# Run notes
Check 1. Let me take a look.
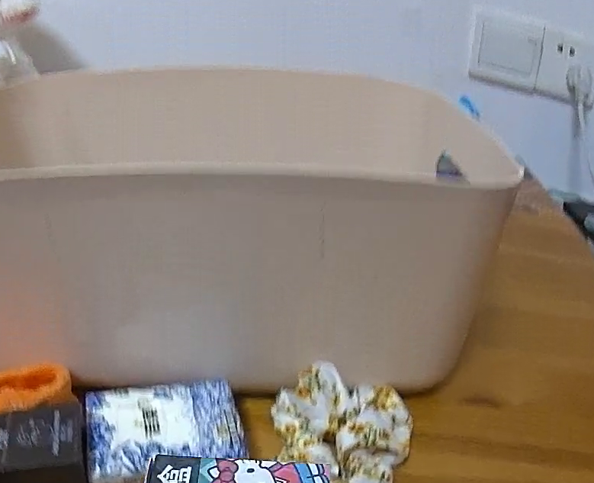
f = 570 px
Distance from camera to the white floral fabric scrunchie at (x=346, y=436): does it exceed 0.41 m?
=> no
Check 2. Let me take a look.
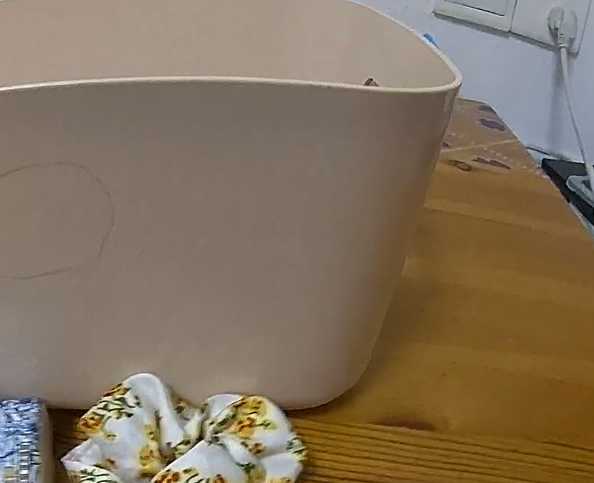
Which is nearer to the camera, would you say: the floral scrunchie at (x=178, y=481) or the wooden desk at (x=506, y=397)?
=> It's the floral scrunchie.
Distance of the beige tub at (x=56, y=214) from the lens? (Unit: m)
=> The camera is 0.12 m from the beige tub at (x=56, y=214).
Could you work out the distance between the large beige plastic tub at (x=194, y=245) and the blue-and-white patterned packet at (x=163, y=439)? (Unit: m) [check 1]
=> Estimated: 0.08 m.
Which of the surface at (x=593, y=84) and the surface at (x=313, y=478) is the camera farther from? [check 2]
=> It's the surface at (x=593, y=84).
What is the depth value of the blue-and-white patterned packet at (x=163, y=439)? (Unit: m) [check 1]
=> That's 0.21 m.
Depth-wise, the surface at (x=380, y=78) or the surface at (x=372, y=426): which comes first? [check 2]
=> That would be the surface at (x=372, y=426).
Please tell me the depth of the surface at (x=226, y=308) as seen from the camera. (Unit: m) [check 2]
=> Depth: 0.15 m.
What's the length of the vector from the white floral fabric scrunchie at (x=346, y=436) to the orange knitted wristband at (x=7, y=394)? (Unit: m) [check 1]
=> Looks like 0.14 m.
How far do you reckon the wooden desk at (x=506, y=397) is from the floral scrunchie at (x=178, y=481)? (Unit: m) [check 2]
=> My estimate is 0.14 m.
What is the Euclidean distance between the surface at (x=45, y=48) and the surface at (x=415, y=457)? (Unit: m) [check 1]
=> Approximately 0.65 m.
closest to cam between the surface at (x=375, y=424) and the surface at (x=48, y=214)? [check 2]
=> The surface at (x=48, y=214).
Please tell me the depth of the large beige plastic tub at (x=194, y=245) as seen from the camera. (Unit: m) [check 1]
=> I'd say 0.21 m.
